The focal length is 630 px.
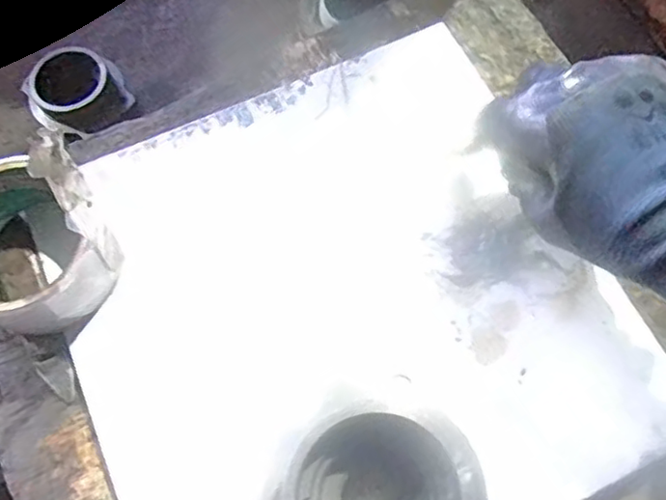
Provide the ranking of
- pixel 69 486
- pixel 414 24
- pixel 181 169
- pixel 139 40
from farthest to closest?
pixel 139 40, pixel 414 24, pixel 181 169, pixel 69 486

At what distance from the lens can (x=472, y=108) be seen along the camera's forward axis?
408 millimetres

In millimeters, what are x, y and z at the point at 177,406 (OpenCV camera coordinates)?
(-85, 86, 345)

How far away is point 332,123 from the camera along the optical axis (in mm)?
407

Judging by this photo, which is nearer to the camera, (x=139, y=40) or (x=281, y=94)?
(x=281, y=94)

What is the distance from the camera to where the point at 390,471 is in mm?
342

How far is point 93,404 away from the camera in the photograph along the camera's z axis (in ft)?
1.126

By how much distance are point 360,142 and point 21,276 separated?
218 mm

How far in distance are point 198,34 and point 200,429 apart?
55.8 centimetres

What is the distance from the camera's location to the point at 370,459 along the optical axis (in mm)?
342

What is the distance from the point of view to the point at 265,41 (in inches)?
28.95

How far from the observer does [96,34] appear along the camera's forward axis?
763 millimetres

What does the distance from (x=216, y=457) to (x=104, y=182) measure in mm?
177

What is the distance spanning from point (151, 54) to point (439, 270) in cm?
53.1

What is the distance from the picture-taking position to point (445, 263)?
0.373 metres

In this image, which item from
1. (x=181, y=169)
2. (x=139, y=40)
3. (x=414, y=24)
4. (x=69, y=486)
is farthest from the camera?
(x=139, y=40)

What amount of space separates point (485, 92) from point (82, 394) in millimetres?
308

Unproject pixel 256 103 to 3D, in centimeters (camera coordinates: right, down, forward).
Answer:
(-5.0, -9.5, 41.0)

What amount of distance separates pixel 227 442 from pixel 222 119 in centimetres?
19.9

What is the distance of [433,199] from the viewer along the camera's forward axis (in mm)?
389

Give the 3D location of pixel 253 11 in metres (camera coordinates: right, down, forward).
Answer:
(-0.096, -0.287, 0.762)

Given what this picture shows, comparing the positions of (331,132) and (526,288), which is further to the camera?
(331,132)

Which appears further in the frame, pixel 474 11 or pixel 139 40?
pixel 139 40
